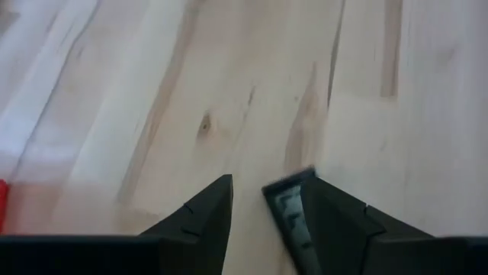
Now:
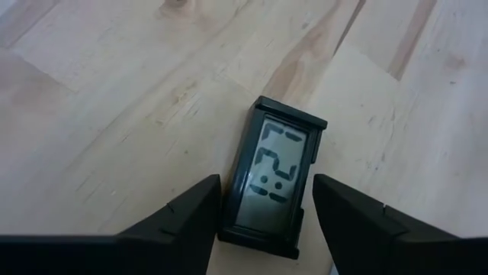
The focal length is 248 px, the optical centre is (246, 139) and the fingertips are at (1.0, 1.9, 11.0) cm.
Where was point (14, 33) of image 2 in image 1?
[129, 194]
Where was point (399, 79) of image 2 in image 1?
[395, 96]
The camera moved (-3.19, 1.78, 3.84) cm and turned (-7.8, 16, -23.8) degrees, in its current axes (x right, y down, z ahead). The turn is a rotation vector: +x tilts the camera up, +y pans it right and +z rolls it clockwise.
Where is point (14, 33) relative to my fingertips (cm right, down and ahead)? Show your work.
Same point in image 1: (129, 194)
Lens distortion: small
Without the rotation = (129, 194) rotated by (7.8, -16, 23.8) degrees = (23, 90)
Disparity in y = 90 - 33 = 57 px
Pixels from centre = 90 - 139 = -49 px
Depth = (focal length * move down - pixels from centre * move ahead) / disparity = (248 * 1.78 - (-49) * 3.84) / 57 = (441.44 - (-188.16)) / 57 = 629.6 / 57 = 11.0 cm
Right of the camera = (x - centre x) * depth / focal length = (14 - 246) * 11.0 / 248 = -10.3 cm
Down from the camera = (y - centre y) * depth / focal length = (33 - 139) * 11.0 / 248 = -4.7 cm
From the fingertips = (right, down, depth) - fingertips = (-10.3, -4.7, 11.0) - (1.0, 1.9, 11.0) = (-11.3, -6.6, 0.0) cm
Is that point where the fingertips would close? no
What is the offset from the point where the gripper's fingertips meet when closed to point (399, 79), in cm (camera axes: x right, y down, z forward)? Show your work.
Same point in image 1: (395, 96)
Lens distortion: small
Without the rotation = (395, 96) rotated by (7.8, -16, 23.8) degrees = (326, 113)
Disparity in x = 326 - 399 = -73 px
Pixels from centre = 326 - 246 = 80 px
Depth = (focal length * move right - pixels from centre * move ahead) / disparity = (248 * (-3.19) - 80 * 3.84) / (-73) = (-791.12 - 307.2) / (-73) = -1098.32 / (-73) = 15.0 cm
Right of the camera = (x - centre x) * depth / focal length = (399 - 246) * 15.0 / 248 = 9.3 cm
Down from the camera = (y - centre y) * depth / focal length = (79 - 139) * 15.0 / 248 = -3.6 cm
From the fingertips = (right, down, depth) - fingertips = (9.3, -3.6, 15.0) - (1.0, 1.9, 11.0) = (8.3, -5.5, 4.0) cm
Is that point where the fingertips would close? no
